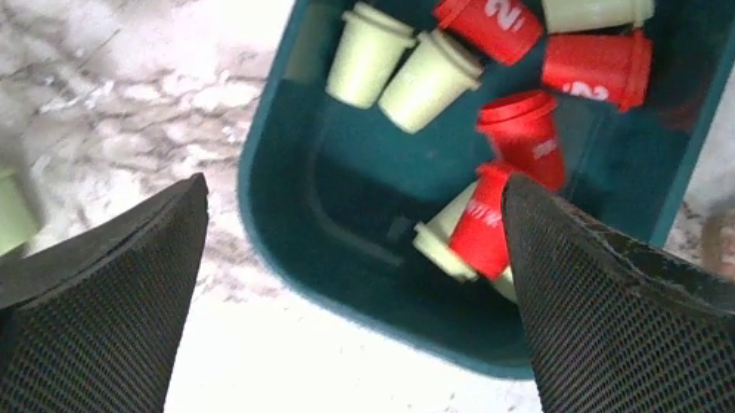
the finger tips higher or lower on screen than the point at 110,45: lower
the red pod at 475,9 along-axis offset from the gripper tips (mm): 121
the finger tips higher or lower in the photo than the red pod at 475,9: lower
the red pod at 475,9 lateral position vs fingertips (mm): 55 to the right
